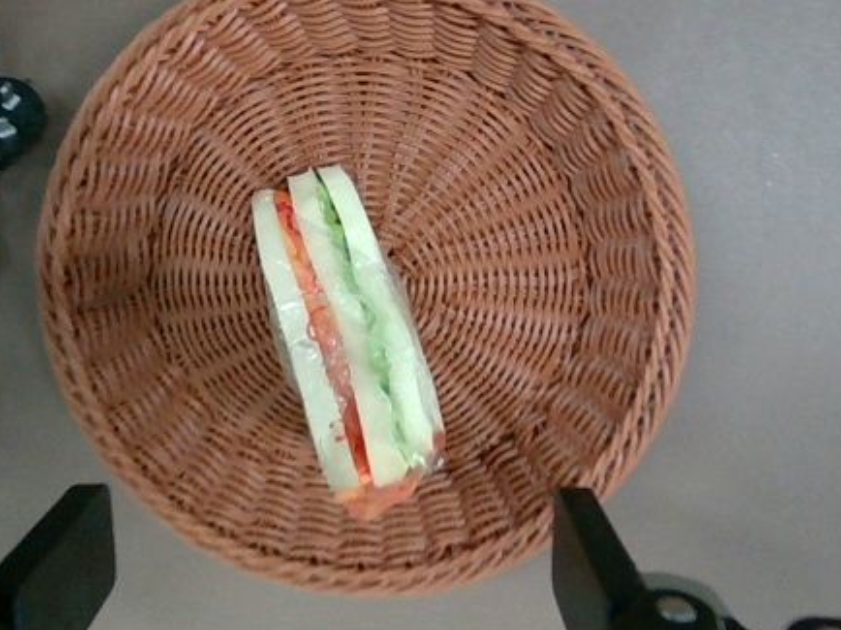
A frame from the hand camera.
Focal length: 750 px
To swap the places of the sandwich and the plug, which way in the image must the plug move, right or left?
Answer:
Right
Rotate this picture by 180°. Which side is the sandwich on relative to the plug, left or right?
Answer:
Left
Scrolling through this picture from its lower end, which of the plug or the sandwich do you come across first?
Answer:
The sandwich
